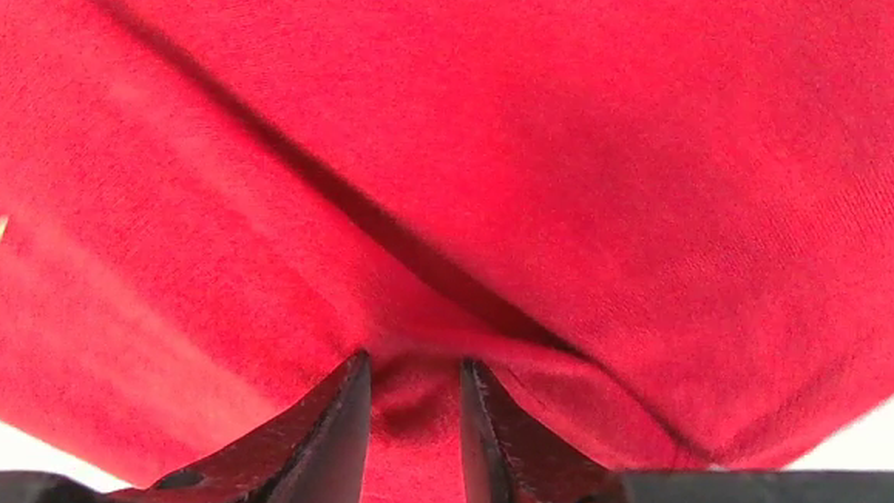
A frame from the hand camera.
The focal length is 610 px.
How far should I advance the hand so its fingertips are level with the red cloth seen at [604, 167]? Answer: 1.4 centimetres
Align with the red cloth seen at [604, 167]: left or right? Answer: right
